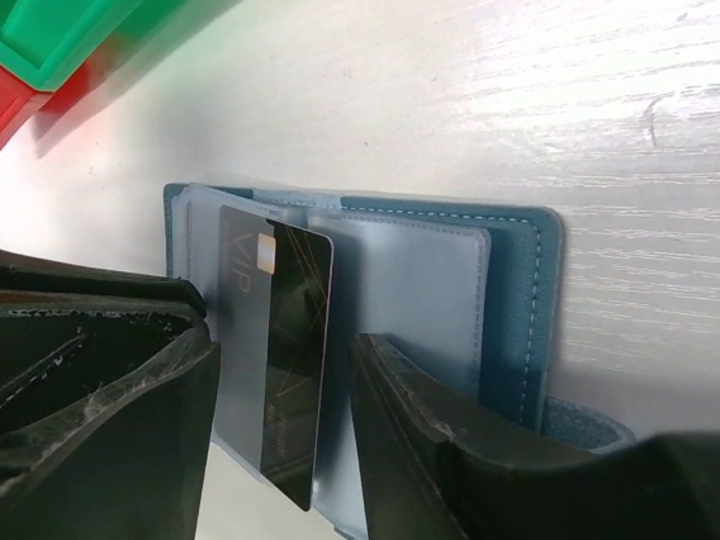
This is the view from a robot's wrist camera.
[request] What distance separates the spot at pixel <0, 217> from the camera in m? Digits only.
[reply] 0.405
[request] What distance separates the spot at pixel <188, 84> from the camera in m? Digits only.
[reply] 0.199
[request] What distance separates the spot at pixel <308, 495> from the camera in m? Digits only.
[reply] 0.166
[request] What distance separates the spot at pixel <444, 388> from the camera in m? Digits only.
[reply] 0.103
[request] What distance separates the spot at pixel <88, 449> from the camera in m? Digits only.
[reply] 0.065
[request] What distance separates the spot at pixel <75, 372> from the camera in m? Digits only.
[reply] 0.159
